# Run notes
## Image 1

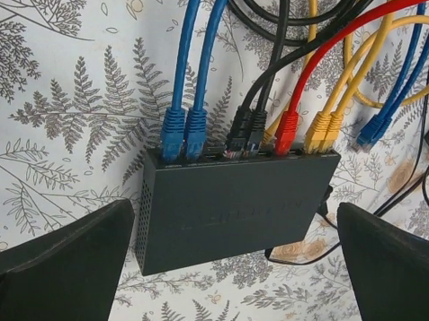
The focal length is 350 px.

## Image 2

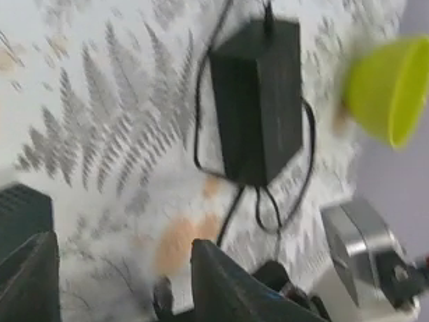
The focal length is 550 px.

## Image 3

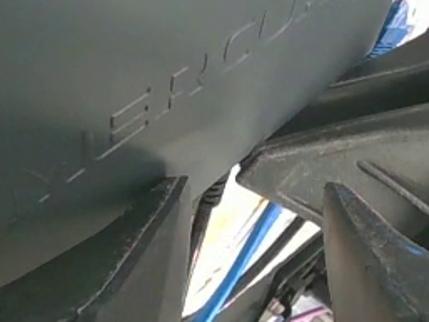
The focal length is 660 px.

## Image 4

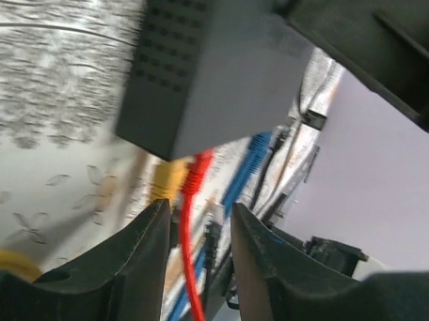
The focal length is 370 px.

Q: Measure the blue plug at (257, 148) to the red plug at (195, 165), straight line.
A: 12.5cm.
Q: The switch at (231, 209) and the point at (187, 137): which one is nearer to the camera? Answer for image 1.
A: The point at (187, 137).
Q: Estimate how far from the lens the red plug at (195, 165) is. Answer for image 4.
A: 17.5cm.
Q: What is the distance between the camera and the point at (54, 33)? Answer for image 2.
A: 25.2cm.
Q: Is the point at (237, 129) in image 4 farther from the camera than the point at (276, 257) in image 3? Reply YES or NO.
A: NO.
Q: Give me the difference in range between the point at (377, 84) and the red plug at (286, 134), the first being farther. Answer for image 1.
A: 7.3cm.
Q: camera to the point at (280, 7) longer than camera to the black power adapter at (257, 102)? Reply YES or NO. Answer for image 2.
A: YES.
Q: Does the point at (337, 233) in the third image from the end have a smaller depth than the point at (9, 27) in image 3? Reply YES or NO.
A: NO.
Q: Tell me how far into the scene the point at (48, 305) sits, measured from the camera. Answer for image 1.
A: 8.7cm.
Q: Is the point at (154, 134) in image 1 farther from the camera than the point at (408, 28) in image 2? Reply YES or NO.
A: NO.
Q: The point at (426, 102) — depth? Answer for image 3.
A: 21.1cm.
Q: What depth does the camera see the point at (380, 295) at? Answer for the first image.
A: 10.1cm.
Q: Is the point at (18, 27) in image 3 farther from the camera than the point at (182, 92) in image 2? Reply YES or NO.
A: NO.
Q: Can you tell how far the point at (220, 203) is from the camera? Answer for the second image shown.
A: 43.2cm.
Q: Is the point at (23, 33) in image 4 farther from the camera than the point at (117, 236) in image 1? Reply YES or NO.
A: NO.
